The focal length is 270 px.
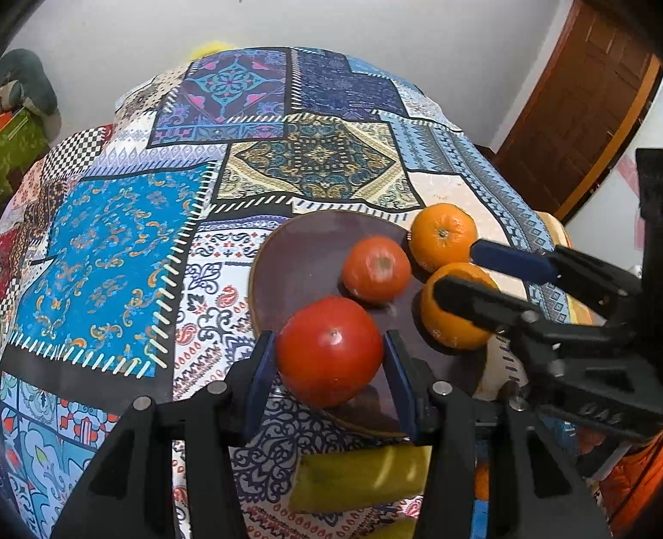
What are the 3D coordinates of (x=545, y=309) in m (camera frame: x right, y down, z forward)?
(0.248, 0.046, 0.230)

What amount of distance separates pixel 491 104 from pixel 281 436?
221.6cm

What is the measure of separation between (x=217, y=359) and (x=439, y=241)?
189 mm

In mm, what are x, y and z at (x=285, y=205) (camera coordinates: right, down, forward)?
(-43, -60, 239)

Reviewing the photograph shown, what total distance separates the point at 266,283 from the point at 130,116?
47.0 cm

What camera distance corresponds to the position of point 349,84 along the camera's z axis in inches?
15.80

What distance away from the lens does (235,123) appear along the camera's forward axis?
1.034ft

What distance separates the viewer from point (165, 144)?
0.917 ft

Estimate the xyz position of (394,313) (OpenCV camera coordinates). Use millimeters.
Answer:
(49, 35, 201)

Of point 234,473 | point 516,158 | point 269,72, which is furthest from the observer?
point 516,158

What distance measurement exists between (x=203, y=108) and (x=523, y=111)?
2.21m

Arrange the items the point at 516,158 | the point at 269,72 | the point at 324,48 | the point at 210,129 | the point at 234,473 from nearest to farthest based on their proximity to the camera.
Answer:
the point at 234,473, the point at 210,129, the point at 269,72, the point at 324,48, the point at 516,158

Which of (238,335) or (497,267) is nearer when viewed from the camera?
(497,267)

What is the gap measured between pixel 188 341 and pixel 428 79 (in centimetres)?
171.7

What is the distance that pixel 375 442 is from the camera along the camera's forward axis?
0.14 meters

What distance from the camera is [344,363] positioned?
95mm

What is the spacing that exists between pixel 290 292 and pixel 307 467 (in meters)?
0.11

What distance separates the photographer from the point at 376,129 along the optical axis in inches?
14.16

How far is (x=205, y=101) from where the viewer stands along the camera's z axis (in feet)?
1.02

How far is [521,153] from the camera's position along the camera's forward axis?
1.52 meters

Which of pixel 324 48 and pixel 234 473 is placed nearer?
pixel 234 473

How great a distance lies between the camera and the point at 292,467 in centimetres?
11.9
